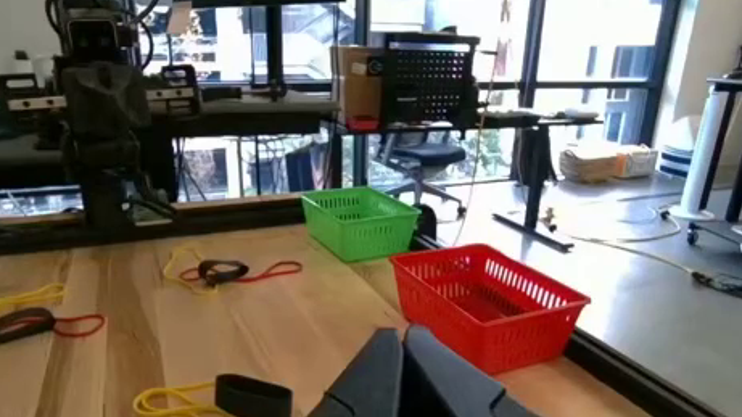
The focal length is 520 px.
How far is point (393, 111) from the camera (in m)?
2.385
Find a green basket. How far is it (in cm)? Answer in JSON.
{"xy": [362, 224], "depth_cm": 61.7}
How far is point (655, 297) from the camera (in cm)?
253.2
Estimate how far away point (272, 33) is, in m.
1.245
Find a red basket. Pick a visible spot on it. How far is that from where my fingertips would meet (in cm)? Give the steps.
Where the fingertips would meet: pixel (406, 349), depth ≈ 10.9 cm
Red basket: pixel (504, 337), depth ≈ 39.1 cm
Ahead = object depth - fingertip depth = 39.1 - 10.9 = 28.2 cm
Right of the fingertips ≈ 10.1 cm
Down from the fingertips ≈ 3.9 cm
Total distance = sqrt(ahead^2 + right^2 + down^2) = sqrt(28.2^2 + 10.1^2 + 3.9^2) = 30.2 cm
